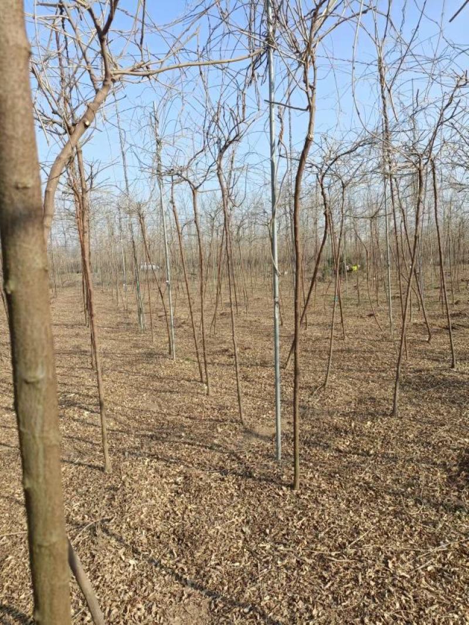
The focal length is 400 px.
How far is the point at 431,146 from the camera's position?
3234 millimetres

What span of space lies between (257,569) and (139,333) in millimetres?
6815

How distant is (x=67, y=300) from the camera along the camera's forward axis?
1574cm

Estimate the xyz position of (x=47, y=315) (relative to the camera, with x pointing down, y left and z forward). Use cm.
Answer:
(1, 33, 70)

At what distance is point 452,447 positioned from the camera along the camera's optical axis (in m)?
3.00

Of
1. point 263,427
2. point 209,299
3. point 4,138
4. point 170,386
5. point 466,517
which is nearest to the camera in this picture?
point 4,138

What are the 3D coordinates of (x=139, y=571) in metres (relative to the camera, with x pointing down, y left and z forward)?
(1.33, 0.49, 2.08)

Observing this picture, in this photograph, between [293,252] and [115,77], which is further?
[293,252]

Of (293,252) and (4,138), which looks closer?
(4,138)

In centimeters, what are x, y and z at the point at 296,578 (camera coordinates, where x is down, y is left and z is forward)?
(130, -31, 198)

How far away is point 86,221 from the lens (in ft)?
12.2

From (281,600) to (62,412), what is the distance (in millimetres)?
3177

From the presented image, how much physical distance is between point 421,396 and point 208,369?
2.81 metres

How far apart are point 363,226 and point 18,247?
40.9 feet

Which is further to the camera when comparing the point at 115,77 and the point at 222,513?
the point at 222,513

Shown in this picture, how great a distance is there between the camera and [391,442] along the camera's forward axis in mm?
3189

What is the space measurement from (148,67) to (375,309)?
8932 millimetres

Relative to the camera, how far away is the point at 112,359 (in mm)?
6418

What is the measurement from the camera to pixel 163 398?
4.64m

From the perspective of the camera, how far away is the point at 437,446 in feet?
10.00

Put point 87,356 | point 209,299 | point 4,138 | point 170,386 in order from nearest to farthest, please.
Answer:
point 4,138 → point 170,386 → point 87,356 → point 209,299

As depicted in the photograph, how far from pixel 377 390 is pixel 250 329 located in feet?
13.6

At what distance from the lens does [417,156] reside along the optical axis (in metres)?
3.20
